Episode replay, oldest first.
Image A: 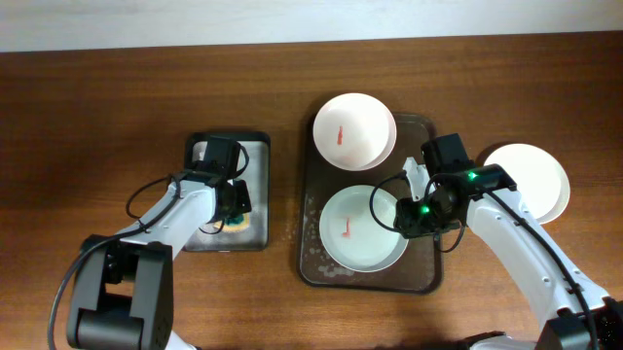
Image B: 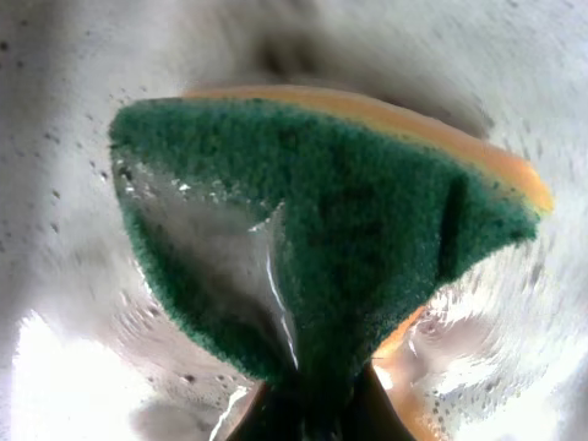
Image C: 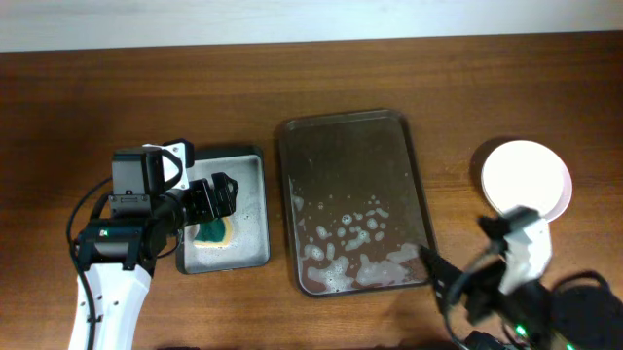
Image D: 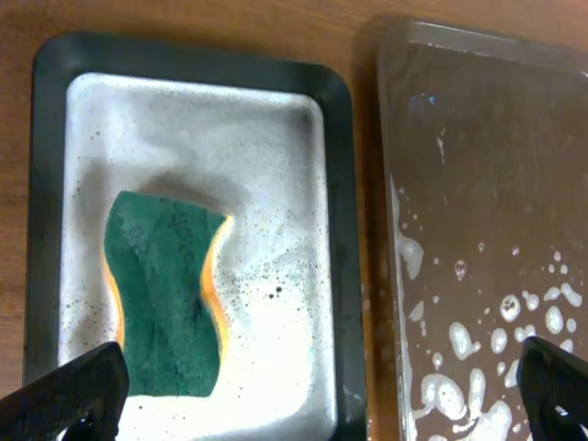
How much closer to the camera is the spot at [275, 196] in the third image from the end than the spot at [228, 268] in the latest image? 19.9 centimetres
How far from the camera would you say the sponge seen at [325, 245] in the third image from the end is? about 7.7 centimetres
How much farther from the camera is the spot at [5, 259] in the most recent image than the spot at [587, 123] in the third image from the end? 16.0 centimetres
